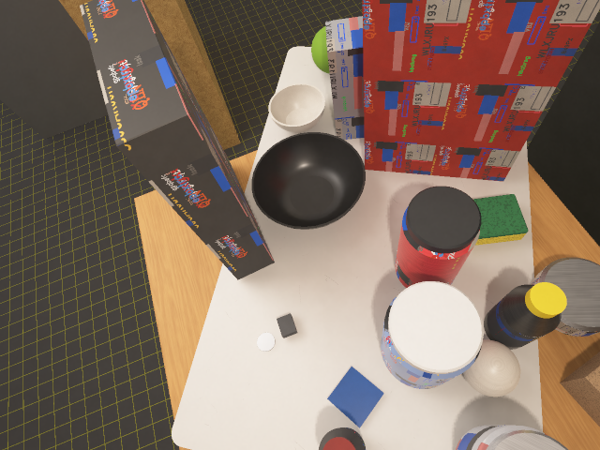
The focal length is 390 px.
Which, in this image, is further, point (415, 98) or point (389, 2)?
point (415, 98)

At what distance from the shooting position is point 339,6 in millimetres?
2006

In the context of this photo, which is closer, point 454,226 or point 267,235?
point 454,226

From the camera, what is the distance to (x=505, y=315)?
38.4 cm

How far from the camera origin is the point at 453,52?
375 millimetres

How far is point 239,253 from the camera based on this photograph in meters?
0.473

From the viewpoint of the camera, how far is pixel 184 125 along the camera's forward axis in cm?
28.5

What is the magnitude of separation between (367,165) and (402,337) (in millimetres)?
296

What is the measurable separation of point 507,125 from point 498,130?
0.041ft

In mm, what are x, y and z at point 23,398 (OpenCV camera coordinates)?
(-932, 587, 1326)

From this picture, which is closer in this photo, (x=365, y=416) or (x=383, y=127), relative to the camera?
(x=365, y=416)

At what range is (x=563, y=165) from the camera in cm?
89.7

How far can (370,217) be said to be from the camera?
1.780 feet

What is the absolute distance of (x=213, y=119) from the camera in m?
1.524

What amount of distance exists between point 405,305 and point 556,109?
766mm

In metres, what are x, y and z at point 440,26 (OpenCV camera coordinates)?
(0.128, -0.181, 0.354)

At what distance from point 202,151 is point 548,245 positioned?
0.440 metres
